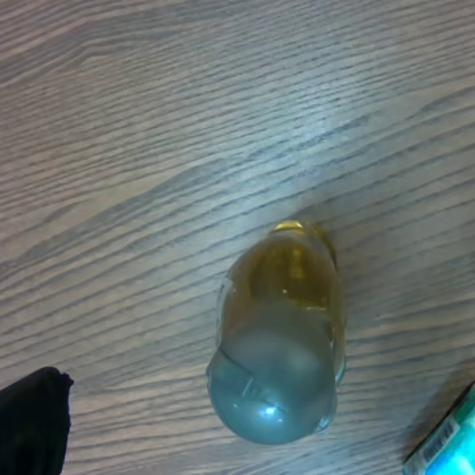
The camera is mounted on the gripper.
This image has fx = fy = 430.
> In the gripper frame, how far must I translate up or down so I'm aligned with the small teal packet @ column 461, row 450 in inches? Format: JSON Positive means up.
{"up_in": -5.4}
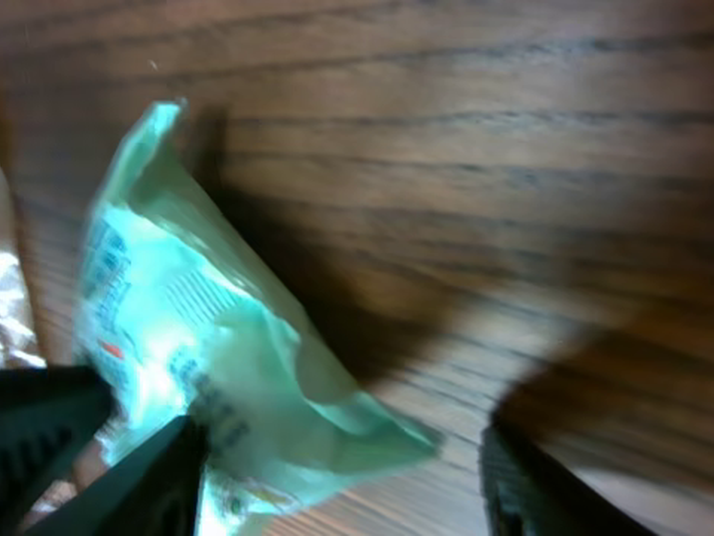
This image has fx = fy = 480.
> In the gripper frame, how far must I translate up or down so I'm aligned with the packet @ column 200, row 340 in inches? Format: JSON Count up as positive.
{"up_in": 0.9}
